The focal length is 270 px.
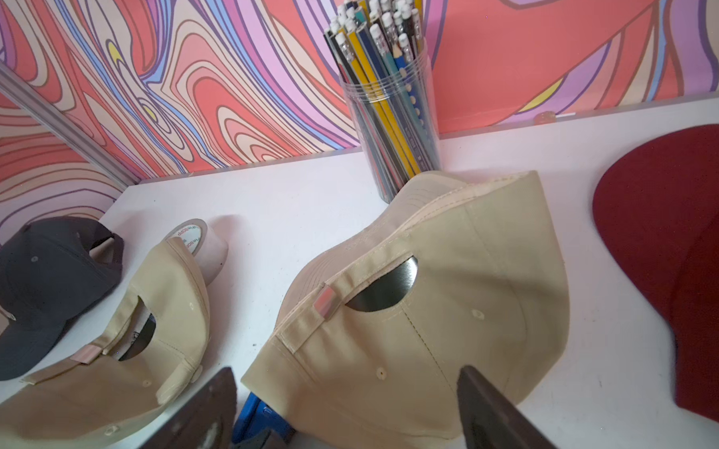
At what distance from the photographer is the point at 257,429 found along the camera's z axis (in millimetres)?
217

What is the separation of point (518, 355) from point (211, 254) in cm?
37.2

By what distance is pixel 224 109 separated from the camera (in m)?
0.491

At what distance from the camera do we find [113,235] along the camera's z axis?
52.0 centimetres

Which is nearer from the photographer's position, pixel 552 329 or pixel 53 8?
pixel 552 329

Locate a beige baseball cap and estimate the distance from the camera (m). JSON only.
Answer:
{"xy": [415, 321], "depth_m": 0.231}

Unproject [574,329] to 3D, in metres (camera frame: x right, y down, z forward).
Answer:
(0.163, 0.075, 0.209)

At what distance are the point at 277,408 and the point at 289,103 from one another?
1.370 ft

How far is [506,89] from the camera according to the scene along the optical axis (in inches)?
14.07

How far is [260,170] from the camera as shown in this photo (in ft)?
1.696

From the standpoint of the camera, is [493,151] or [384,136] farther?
[493,151]

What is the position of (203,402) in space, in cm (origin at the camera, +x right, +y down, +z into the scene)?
(-4.3, 4.6, 7.1)

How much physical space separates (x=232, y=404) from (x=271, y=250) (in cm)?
29.9

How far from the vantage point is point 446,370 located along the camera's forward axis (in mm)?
193

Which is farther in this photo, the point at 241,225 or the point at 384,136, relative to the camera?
the point at 241,225

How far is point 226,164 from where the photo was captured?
0.597 metres

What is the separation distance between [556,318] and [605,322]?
0.235ft

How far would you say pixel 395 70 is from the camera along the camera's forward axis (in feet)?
0.743
